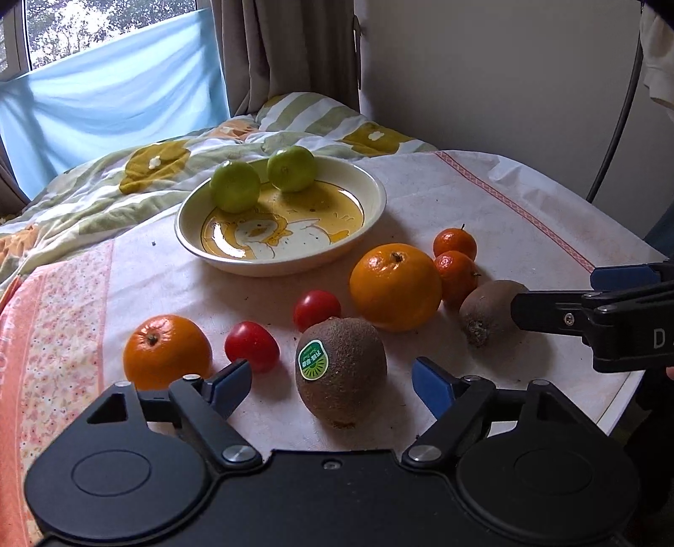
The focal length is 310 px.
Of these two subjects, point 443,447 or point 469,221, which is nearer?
point 443,447

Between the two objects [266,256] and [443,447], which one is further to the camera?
[266,256]

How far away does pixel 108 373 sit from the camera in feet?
0.622

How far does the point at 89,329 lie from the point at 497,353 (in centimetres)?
33.5

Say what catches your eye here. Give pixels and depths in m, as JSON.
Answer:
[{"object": "stickered kiwi", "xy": [340, 370], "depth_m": 0.125}]

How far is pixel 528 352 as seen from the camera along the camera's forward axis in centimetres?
19.5

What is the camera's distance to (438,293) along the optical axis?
199 millimetres

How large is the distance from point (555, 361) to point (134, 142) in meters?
1.638

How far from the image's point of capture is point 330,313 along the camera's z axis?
20.1cm

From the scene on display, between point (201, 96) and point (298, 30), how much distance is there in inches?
21.89

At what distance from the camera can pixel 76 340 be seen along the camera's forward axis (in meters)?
0.209

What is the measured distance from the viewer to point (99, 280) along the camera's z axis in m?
0.261

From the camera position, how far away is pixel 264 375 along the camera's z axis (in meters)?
0.193

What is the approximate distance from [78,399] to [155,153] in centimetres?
91.5

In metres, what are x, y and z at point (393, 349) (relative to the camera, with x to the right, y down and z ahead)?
(0.041, 0.038, 0.205)

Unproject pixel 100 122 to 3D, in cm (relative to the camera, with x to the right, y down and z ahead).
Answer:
(-106.7, -78.6, 99.4)

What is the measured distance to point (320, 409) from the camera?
0.414ft

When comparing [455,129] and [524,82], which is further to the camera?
[455,129]
